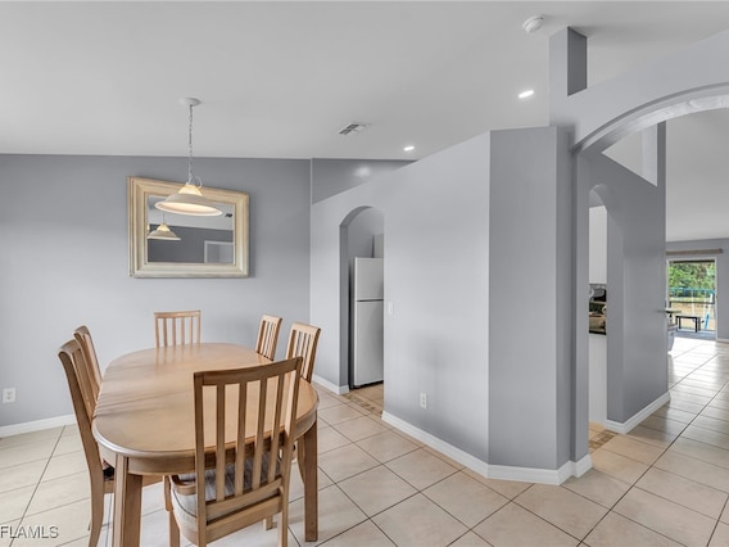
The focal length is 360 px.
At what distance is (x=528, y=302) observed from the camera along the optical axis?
2.30 m

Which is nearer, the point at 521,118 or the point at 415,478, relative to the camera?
the point at 415,478

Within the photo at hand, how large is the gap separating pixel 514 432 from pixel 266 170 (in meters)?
3.74

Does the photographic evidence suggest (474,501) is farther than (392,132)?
No

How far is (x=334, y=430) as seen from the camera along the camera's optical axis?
3.16m

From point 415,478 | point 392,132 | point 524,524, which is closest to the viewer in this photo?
point 524,524

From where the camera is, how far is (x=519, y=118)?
333cm

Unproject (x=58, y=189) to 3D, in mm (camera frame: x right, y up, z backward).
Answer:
(-2850, 786, -3527)

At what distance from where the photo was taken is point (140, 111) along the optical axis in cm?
287

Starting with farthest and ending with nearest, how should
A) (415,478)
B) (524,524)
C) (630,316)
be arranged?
(630,316)
(415,478)
(524,524)

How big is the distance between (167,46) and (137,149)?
6.07ft

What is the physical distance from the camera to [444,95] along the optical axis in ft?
9.47

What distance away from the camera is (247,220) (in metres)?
4.23

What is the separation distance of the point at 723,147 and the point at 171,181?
227 inches

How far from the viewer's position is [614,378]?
3.02 meters

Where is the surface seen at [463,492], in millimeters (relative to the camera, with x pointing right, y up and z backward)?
(621, -1354, -2220)

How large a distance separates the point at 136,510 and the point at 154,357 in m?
1.49

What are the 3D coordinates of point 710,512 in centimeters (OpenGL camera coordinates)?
(196, -135, -197)

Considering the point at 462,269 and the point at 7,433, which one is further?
the point at 7,433

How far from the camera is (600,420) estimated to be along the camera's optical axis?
318 centimetres

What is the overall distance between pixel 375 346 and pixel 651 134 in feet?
12.1

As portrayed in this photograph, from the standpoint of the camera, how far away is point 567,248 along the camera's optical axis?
231cm

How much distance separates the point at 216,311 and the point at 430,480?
9.41ft
